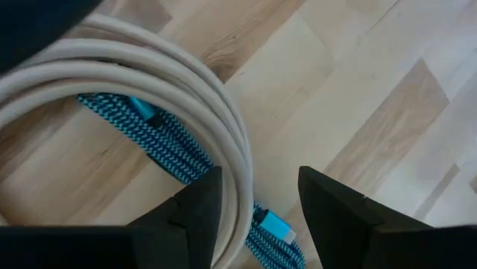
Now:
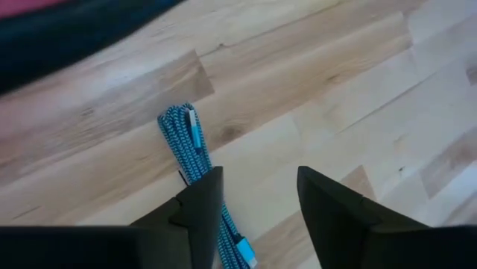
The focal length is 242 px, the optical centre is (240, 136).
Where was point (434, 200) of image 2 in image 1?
out of view
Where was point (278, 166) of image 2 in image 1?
[300, 98]
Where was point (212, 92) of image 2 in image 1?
[170, 18]
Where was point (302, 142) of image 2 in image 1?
[327, 52]
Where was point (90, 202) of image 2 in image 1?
hidden
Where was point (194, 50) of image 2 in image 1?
out of view
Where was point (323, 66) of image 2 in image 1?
out of view
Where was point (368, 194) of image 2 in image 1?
[435, 97]
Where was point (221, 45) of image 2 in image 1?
out of view
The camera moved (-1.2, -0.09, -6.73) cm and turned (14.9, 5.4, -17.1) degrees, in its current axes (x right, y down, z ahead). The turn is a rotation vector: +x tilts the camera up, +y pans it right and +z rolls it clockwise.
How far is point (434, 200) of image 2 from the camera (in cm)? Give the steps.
Same point in image 1: out of view, so can't triangulate
Estimated depth ≈ 29.6 cm
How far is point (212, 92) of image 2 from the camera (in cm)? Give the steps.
Same point in image 1: (170, 18)
Lens distortion: small
Corrected for the turn = (170, 18) rotated by (-14.9, -5.4, 17.1) degrees = (179, 69)
Shift in x = 179 − 212 = -33 px
Pixels from centre = 179 − 240 = -61 px
Depth = (focal length × move right − pixels from centre × move ahead) ÷ shift = (242 × (-1.2) − (-61) × (-6.73)) ÷ (-33) = (-290.4 − 410.53) ÷ (-33) = -700.93 ÷ (-33) = 21.2 cm
